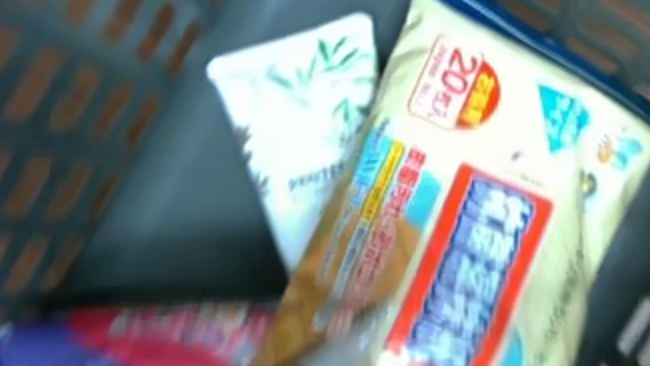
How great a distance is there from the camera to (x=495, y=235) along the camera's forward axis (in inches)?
9.95

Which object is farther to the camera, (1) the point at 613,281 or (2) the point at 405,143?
(1) the point at 613,281

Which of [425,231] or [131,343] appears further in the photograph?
[131,343]

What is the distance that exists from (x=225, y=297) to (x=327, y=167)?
0.080 metres

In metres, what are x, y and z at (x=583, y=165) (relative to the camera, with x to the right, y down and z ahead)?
(0.109, -0.008, 0.263)

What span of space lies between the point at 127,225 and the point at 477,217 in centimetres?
16.2

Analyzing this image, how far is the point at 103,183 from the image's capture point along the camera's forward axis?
0.294 meters

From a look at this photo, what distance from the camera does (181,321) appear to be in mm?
276

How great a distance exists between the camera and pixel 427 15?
0.283 m

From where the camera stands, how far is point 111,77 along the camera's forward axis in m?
0.251

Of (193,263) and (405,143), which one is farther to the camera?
(193,263)

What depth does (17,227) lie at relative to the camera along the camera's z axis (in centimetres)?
26.0

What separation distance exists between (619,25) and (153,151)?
0.203 metres

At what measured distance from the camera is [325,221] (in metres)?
0.275

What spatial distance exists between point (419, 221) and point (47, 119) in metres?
0.132

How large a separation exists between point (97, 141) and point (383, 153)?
10.9 cm

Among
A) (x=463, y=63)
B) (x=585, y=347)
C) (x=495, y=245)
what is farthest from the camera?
(x=585, y=347)

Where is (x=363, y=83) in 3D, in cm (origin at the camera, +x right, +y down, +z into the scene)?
(1.9, -4.5, 30.2)

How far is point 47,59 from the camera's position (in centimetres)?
21.7

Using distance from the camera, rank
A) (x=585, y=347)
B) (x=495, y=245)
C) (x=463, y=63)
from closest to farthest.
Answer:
(x=495, y=245)
(x=463, y=63)
(x=585, y=347)

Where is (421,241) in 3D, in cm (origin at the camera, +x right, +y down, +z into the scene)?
(3.8, 2.3, 25.2)

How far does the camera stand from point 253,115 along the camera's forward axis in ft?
1.024

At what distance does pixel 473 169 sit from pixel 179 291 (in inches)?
6.03
